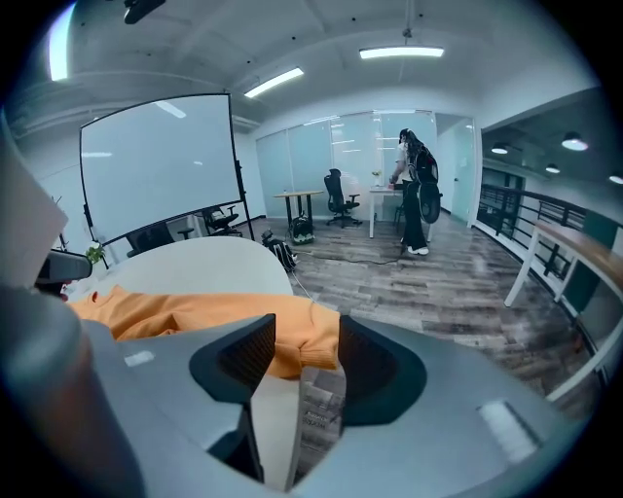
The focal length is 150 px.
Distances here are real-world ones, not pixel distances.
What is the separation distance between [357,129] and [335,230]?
2.202 m

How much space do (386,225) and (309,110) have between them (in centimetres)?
315.7

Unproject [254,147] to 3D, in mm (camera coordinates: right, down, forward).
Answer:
(-1567, -2830, 3663)

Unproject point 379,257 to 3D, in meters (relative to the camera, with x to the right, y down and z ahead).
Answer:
(0.863, 0.151, 1.700)

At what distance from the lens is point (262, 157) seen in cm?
368.3

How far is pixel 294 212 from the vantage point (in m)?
3.800

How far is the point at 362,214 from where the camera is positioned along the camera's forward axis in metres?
3.194

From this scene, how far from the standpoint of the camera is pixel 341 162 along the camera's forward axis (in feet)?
9.710

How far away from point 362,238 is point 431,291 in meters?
1.352

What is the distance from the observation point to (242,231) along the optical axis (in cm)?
322.4

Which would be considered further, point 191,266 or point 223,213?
point 223,213

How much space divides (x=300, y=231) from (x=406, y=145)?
1788 mm

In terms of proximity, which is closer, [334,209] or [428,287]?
[428,287]

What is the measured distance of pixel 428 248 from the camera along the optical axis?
5.646 feet

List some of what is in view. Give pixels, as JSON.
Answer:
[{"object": "ribbed cuff", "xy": [318, 357]}]

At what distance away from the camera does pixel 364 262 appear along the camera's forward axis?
163.6 centimetres

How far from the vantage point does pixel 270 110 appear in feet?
9.926
